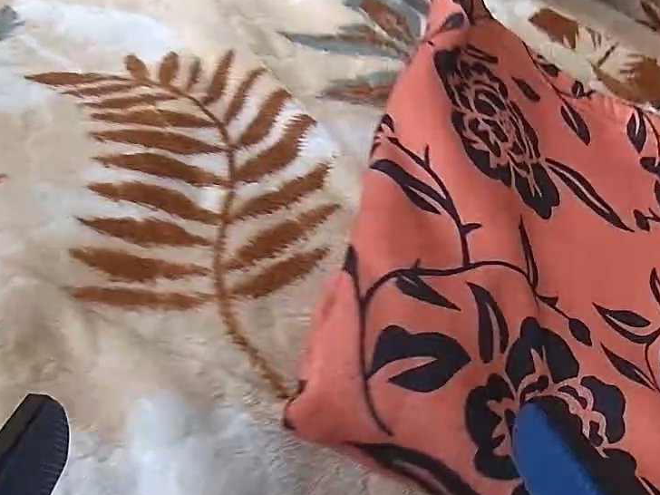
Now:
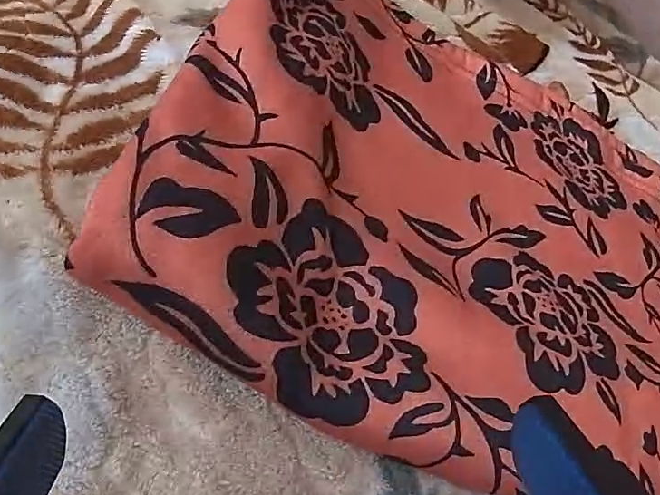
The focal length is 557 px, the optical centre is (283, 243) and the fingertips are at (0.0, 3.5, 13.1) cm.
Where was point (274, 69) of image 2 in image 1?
[466, 168]
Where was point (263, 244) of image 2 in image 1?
[491, 379]
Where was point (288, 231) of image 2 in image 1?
[510, 358]
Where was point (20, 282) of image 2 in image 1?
[223, 437]
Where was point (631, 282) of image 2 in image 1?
out of view
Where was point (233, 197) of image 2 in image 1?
[461, 335]
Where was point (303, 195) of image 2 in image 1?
[520, 315]
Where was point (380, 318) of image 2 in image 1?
[592, 429]
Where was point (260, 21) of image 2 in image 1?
[439, 109]
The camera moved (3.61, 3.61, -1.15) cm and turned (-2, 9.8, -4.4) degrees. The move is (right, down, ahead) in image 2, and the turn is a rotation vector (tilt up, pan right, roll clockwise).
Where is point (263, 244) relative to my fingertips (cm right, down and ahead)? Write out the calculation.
Same point in image 1: (491, 379)
Lens distortion: too large to triangulate
Depth by eye ≈ 16.4 cm
Right of the camera = (x − centre x) × depth ÷ focal length = (263 − 283) × 16.4 ÷ 557 = -0.6 cm
Down from the camera = (y − centre y) × depth ÷ focal length = (244 − 243) × 16.4 ÷ 557 = 0.0 cm
From the fingertips = (right, down, depth) − fingertips = (-0.6, 0.0, 16.4) − (0.0, 3.5, 13.1) = (-0.6, -3.5, 3.3) cm
Between the fingers? no
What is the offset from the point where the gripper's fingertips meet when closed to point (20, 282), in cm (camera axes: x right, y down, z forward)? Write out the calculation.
Same point in image 1: (223, 437)
Lens distortion: large, but it mostly cancels out here
Corrected for the turn = (223, 437) rotated by (2, -9.8, 4.4) degrees = (111, 413)
Disparity in y = 413 − 282 = 131 px
Pixels from centre = 413 − 243 = 170 px
Depth = (focal length × move down − pixels from centre × move ahead) ÷ disparity = (557 × 3.61 − 170 × (-1.15)) ÷ 131 = (2010.77 − (-195.5)) ÷ 131 = 2206.27 ÷ 131 = 16.8 cm
Right of the camera ≈ -8.7 cm
Down from the camera ≈ 1.3 cm
From the fingertips = (right, down, depth) − fingertips = (-8.7, 1.3, 16.8) − (0.0, 3.5, 13.1) = (-8.7, -2.2, 3.7) cm
Between the fingers? no
